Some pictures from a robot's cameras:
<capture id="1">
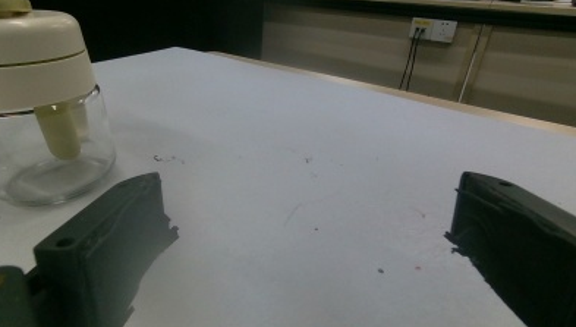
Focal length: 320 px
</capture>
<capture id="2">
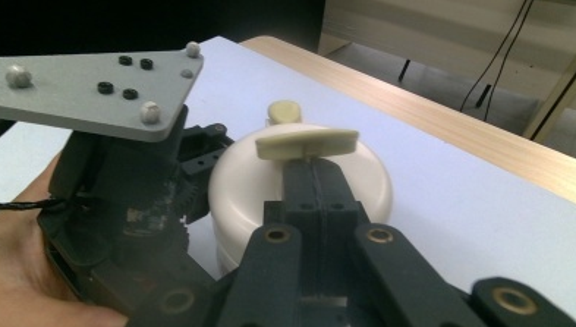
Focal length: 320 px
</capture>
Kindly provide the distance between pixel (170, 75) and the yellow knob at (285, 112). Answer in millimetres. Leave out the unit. 76
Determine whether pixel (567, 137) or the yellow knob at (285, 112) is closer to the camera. yellow knob at (285, 112)
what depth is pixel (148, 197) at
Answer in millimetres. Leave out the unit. 110
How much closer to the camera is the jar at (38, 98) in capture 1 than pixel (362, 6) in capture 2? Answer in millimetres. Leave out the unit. 1230
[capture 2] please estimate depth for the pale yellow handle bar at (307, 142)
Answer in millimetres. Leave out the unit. 102
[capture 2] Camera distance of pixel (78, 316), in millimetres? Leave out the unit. 104
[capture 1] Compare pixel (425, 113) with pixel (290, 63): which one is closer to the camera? pixel (425, 113)
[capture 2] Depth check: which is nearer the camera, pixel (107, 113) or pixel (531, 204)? pixel (107, 113)
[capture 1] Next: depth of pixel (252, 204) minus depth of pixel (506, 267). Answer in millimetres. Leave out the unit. 157
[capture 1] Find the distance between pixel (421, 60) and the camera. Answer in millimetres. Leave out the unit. 1389
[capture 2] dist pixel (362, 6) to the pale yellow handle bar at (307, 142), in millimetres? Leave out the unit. 1521
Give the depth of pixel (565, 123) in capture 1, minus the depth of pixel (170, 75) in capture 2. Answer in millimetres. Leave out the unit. 1105
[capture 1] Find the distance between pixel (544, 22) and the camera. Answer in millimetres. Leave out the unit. 1158
